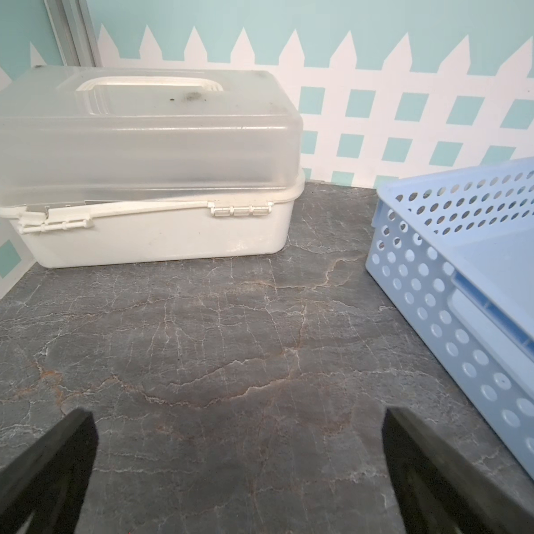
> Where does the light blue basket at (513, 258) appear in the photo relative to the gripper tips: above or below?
above
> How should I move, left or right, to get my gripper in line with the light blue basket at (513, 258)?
right
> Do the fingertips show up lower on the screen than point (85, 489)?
no
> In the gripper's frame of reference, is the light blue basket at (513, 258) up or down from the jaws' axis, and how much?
down by 1.9 in
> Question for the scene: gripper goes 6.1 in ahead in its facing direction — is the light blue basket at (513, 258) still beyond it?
yes
